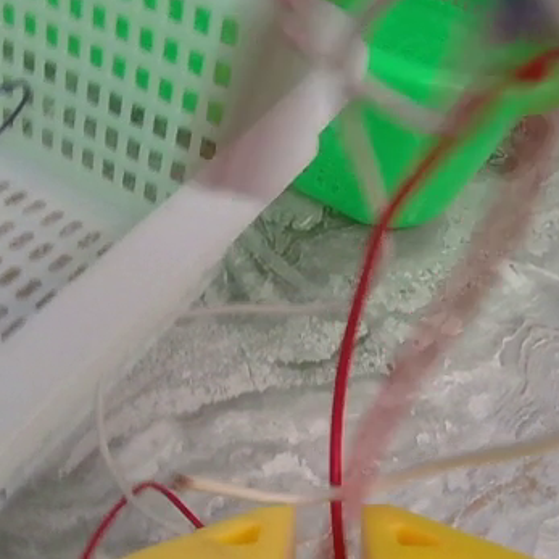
Turning the camera which way, left or right, would fail to move the green basket at (x=414, y=34) toward the centre of the frame? Return JSON.
Answer: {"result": "left"}
Sweeping sideways from the photo's centre, which direction gets you to the edge without ever passing the white basket at (x=107, y=10), right or left? Return JSON.
Answer: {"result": "right"}
If the photo were rotated 360 degrees, which side would the white basket at (x=107, y=10) end up on, left or right? Return JSON.
Answer: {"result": "left"}
